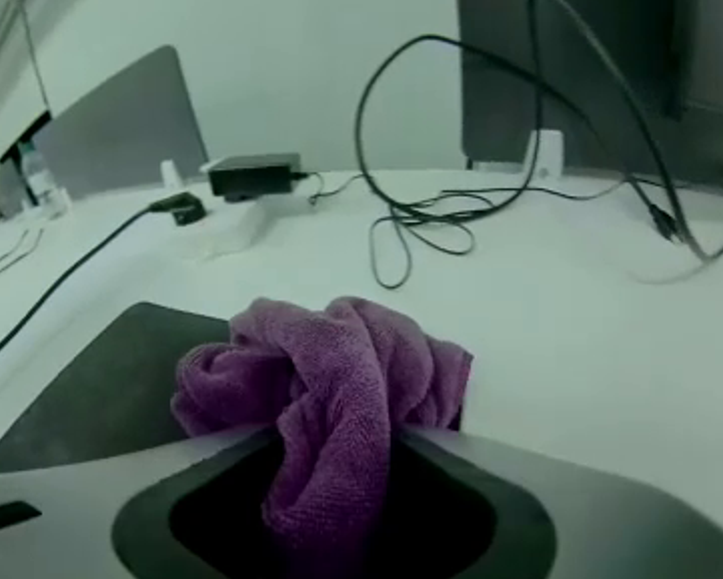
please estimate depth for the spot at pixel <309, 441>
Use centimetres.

around 9.4 centimetres

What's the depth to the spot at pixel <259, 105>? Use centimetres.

around 65.6 centimetres

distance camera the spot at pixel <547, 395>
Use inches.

around 5.2 inches

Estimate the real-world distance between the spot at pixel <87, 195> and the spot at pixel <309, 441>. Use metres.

around 1.000 metres

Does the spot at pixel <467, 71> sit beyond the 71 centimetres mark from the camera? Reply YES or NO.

NO

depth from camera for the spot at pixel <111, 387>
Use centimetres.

around 15.0 centimetres

